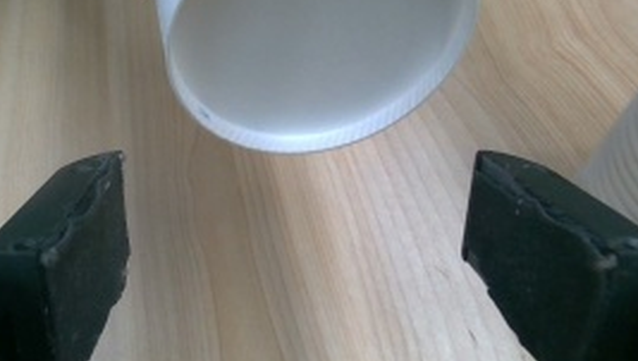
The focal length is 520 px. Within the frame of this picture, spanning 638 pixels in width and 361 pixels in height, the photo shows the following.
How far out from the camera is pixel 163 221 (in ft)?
0.74

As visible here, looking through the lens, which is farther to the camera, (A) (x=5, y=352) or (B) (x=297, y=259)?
(B) (x=297, y=259)

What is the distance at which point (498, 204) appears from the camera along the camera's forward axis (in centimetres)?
9.2

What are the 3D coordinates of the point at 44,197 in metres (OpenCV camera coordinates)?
(-0.042, 0.003, 0.076)

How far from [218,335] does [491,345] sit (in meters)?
0.10

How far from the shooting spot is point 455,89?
0.26 m

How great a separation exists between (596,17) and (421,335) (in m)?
0.19

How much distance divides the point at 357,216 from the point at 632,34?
171 mm

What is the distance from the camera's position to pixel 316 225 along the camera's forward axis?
22.4cm

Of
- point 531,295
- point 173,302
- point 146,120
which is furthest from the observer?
point 146,120

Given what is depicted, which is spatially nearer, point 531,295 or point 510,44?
point 531,295

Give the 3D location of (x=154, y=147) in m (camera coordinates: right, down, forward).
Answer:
(-0.081, -0.016, 0.246)

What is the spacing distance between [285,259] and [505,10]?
0.594 feet

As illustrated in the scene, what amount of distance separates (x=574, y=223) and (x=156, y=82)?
233 mm

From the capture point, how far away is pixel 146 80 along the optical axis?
269 millimetres

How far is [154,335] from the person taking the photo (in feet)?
0.66

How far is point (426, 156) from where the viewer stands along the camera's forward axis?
0.790ft

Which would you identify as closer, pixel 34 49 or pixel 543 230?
pixel 543 230

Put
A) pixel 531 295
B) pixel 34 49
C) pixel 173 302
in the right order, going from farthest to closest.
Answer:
pixel 34 49 > pixel 173 302 > pixel 531 295

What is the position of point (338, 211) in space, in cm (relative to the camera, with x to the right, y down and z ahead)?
(0.7, 1.3, 22.8)

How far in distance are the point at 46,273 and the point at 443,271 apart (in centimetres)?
17.3

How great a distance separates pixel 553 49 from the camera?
27.1 centimetres

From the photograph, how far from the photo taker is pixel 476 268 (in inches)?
3.97
